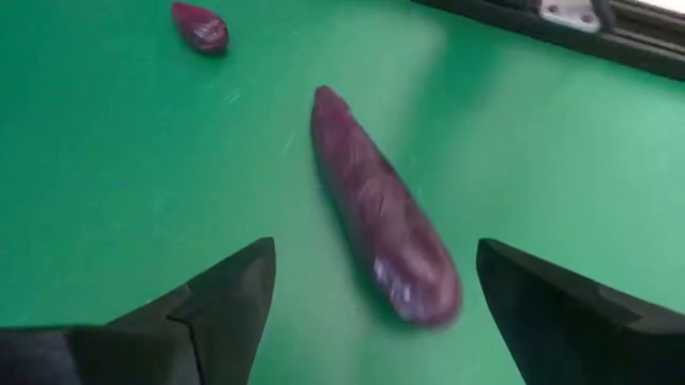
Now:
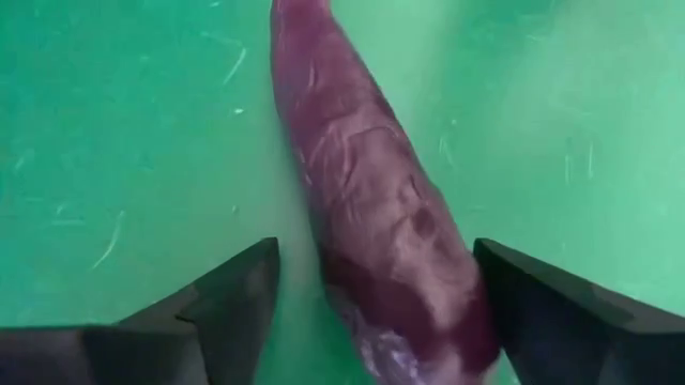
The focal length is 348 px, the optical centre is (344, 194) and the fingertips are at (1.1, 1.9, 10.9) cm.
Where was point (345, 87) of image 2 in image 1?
[371, 160]
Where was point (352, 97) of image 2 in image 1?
[376, 166]
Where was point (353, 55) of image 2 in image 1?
[370, 140]
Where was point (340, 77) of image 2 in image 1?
[367, 154]
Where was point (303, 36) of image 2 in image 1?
[341, 131]
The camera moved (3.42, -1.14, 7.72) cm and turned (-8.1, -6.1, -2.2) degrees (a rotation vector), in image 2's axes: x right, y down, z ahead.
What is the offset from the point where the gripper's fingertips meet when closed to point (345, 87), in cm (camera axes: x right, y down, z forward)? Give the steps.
Same point in image 1: (371, 160)
Lens distortion: small
With the camera's turn undone = (371, 160) rotated by (8.1, 6.1, 2.2) degrees = (412, 110)
Disparity in x = 412 - 345 = 67 px
Pixels from centre = 412 - 344 = 68 px
Depth = (focal length · move right - pixels from centre · move ahead) / disparity = (348 · 3.42 - 68 · 7.72) / 67 = (1190.16 - 524.96) / 67 = 665.2 / 67 = 9.9 cm
Right of the camera = (x - centre x) · depth / focal length = (345 - 344) · 9.9 / 348 = 0.0 cm
Down from the camera = (y - centre y) · depth / focal length = (87 - 194) · 9.9 / 348 = -3.0 cm
From the fingertips = (right, down, depth) - fingertips = (0.0, -3.0, 9.9) - (1.1, 1.9, 10.9) = (-1.1, -4.9, -1.0) cm
Would the fingertips close on that exact spot? no
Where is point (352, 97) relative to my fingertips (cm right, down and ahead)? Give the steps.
Same point in image 1: (376, 166)
Lens distortion: small
With the camera's turn undone = (376, 166) rotated by (8.1, 6.1, 2.2) degrees = (417, 117)
Disparity in x = 417 - 352 = 65 px
Pixels from centre = 417 - 344 = 73 px
Depth = (focal length · move right - pixels from centre · move ahead) / disparity = (348 · 3.42 - 73 · 7.72) / 65 = (1190.16 - 563.56) / 65 = 626.6 / 65 = 9.6 cm
Right of the camera = (x - centre x) · depth / focal length = (352 - 344) · 9.6 / 348 = 0.2 cm
Down from the camera = (y - centre y) · depth / focal length = (97 - 194) · 9.6 / 348 = -2.7 cm
From the fingertips = (right, down, depth) - fingertips = (0.2, -2.7, 9.6) - (1.1, 1.9, 10.9) = (-0.9, -4.6, -1.3) cm
Would the fingertips close on that exact spot? no
